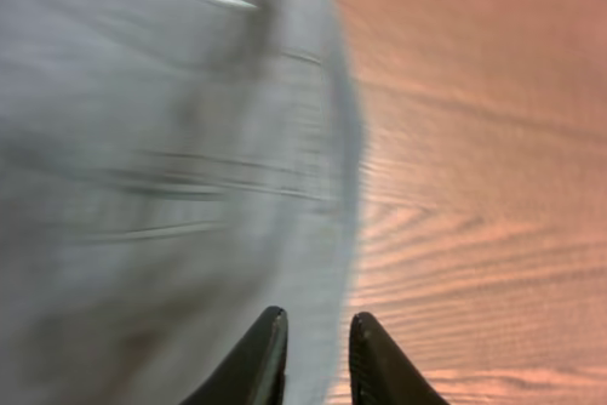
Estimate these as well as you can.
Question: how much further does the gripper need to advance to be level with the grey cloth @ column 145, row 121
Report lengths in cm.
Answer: 16 centimeters in the pointing direction.

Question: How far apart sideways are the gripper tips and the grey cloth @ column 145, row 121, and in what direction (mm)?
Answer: Approximately 107 millimeters left.

